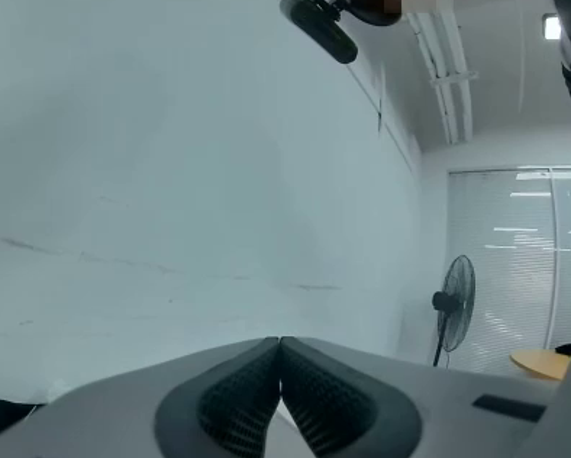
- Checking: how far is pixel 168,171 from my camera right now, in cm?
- ~38.8 centimeters.
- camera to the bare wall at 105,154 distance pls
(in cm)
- ~29.9 centimeters.
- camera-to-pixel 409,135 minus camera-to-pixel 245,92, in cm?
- ~128.0 centimeters.
